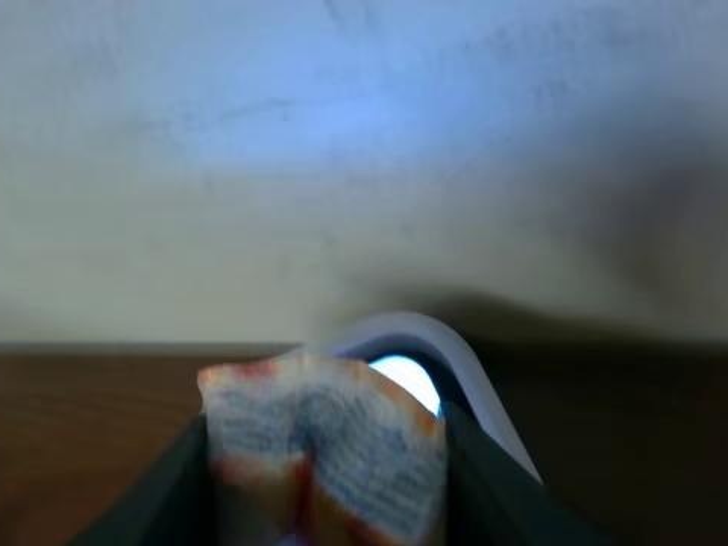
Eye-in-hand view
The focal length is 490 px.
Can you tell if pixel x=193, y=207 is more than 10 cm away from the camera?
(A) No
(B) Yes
B
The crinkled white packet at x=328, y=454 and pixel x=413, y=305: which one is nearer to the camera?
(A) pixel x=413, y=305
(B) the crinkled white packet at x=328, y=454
B
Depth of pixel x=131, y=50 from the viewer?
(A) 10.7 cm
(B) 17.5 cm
A
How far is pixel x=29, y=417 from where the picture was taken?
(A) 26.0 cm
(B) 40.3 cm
A
